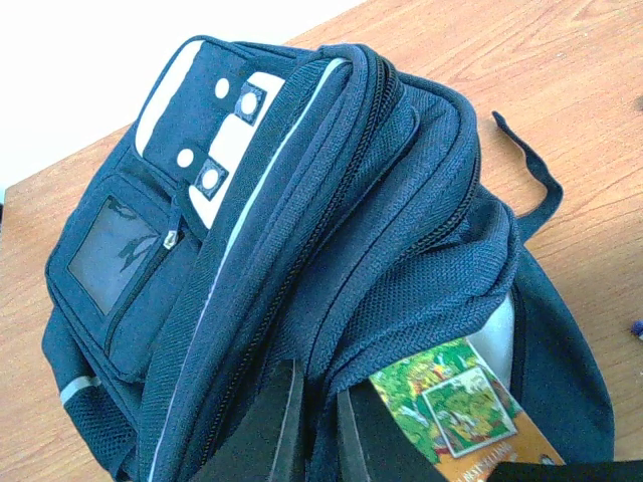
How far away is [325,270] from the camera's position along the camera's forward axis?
9.6 centimetres

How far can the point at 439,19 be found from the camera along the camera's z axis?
471 mm

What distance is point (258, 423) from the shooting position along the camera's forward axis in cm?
6.4

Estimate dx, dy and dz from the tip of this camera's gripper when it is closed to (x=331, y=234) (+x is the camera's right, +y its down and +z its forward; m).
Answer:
(0.003, -0.037, 0.007)

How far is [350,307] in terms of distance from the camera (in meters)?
0.085

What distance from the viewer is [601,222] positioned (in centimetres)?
32.0

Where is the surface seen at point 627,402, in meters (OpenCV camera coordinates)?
(0.212, 0.109, 0.266)

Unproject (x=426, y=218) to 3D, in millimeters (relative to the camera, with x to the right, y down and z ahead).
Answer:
(25, -6, 92)

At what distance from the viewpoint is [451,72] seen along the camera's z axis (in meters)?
0.431

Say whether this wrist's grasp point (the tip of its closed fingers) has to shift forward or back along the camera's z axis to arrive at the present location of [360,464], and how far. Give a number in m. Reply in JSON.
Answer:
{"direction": "back", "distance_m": 0.040}

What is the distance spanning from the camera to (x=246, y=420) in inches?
2.58

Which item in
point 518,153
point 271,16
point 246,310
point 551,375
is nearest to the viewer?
point 246,310

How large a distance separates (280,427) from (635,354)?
318mm

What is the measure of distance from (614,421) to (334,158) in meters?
0.293

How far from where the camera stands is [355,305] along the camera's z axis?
8.6 cm

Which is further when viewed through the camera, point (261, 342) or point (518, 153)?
point (518, 153)

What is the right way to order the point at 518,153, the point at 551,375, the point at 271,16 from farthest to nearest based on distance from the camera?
the point at 271,16, the point at 518,153, the point at 551,375

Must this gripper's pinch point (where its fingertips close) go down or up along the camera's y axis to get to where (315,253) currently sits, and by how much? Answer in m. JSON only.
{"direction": "up", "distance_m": 0.032}

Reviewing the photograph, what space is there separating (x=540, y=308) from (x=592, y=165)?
155mm

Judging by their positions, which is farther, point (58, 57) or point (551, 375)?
point (58, 57)

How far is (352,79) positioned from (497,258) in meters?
0.059

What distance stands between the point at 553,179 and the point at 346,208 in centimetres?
31.5

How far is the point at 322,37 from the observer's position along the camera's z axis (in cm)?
52.0

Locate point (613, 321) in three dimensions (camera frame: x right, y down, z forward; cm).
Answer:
(22.0, 5.8, 28.8)

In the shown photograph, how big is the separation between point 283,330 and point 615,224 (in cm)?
33.4

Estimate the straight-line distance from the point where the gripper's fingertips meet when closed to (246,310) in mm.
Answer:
26

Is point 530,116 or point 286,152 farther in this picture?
point 530,116
